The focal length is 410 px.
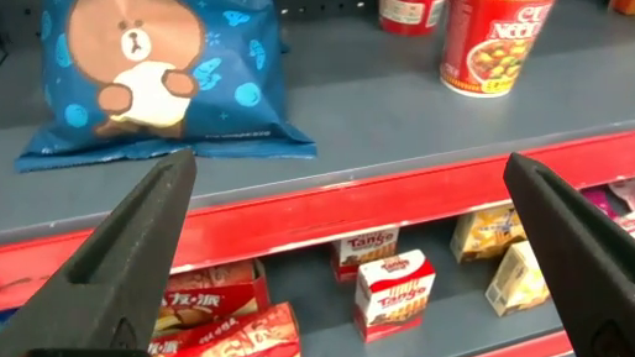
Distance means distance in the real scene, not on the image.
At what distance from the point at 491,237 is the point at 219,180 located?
539mm

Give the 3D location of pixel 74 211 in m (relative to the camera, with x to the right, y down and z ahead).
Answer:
(-0.159, 0.022, 0.269)

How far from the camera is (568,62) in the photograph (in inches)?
16.12

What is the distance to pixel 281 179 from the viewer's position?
0.29 metres

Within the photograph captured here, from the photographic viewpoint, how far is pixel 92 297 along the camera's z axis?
75mm

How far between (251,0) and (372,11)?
265 millimetres

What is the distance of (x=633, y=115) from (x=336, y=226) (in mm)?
271

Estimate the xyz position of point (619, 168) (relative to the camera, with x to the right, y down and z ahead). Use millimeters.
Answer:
(258, -9, 339)

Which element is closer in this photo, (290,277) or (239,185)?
(239,185)

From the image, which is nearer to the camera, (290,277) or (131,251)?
(131,251)

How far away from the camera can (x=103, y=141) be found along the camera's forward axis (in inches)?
11.36

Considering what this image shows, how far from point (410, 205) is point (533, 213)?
0.20 m

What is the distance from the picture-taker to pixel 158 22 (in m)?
0.26

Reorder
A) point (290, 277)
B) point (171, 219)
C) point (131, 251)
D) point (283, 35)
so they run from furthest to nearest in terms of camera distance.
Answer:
point (290, 277)
point (283, 35)
point (171, 219)
point (131, 251)

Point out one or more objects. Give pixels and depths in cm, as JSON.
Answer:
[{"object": "upright red noodle cup", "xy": [500, 21], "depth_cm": 31.1}]

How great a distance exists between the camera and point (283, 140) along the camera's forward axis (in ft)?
1.03

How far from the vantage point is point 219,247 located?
0.28 m

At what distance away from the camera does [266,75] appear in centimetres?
29.8
